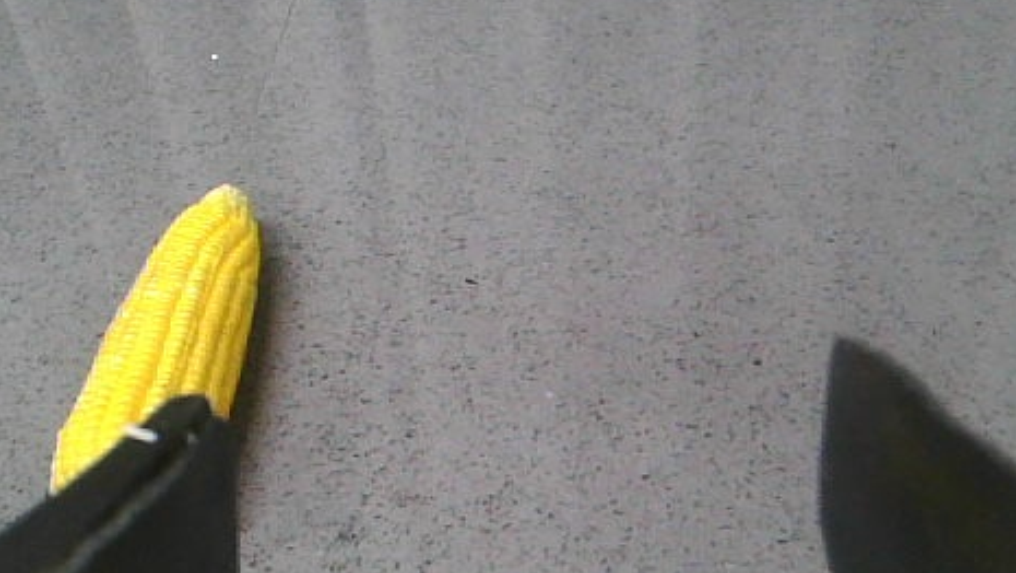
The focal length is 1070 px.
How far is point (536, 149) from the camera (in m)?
0.55
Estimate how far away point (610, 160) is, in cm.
53.9
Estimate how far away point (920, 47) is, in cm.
61.9
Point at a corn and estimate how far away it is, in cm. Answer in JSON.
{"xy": [178, 335], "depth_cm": 37.8}
